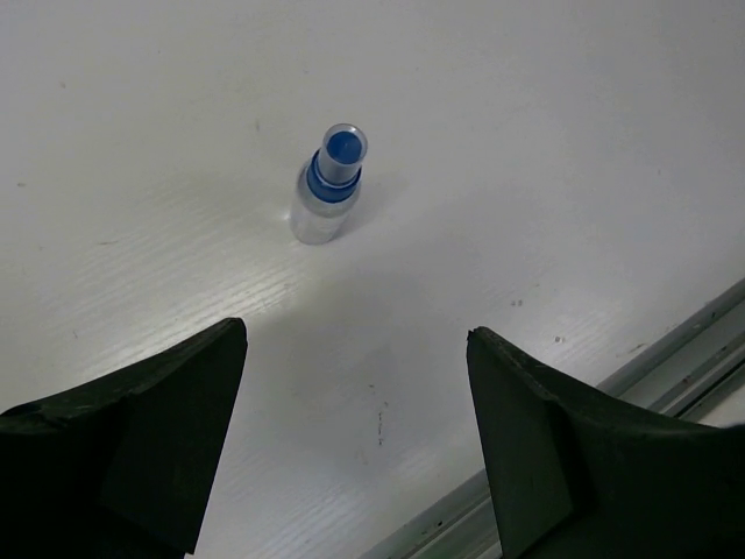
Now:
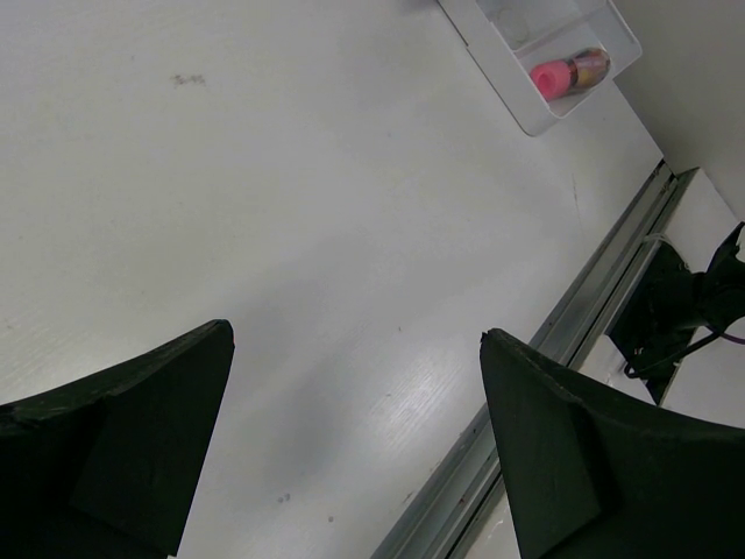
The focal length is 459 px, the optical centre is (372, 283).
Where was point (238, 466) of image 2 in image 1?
[480, 257]
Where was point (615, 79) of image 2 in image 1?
out of view
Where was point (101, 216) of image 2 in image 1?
out of view
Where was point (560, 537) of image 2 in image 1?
on the gripper
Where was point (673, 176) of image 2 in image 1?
out of view
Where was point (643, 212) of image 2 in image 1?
out of view
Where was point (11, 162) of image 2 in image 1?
out of view
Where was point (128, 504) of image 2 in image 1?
on the gripper
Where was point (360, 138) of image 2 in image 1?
out of view
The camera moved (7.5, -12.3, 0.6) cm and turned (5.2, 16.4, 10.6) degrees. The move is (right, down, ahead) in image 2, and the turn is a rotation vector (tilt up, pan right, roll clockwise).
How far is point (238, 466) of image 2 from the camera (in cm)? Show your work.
Same point in image 1: (480, 257)
Lens distortion: small
With the camera's turn undone = (480, 257) rotated by (-5.2, -16.4, -10.6) degrees = (345, 292)
Shift in y = 292 - 466 = -174 px
Pixels from centre = 292 - 283 = 9 px
Depth = (focal length × move down - pixels from centre × move ahead) / shift = (459 × (-12.3) - 9 × 0.6) / (-174) = (-5645.7 - 5.4) / (-174) = -5651.1 / (-174) = 32.5 cm
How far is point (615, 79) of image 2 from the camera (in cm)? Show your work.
Same point in image 1: out of view, so can't triangulate
Estimated depth ≈ 70.8 cm
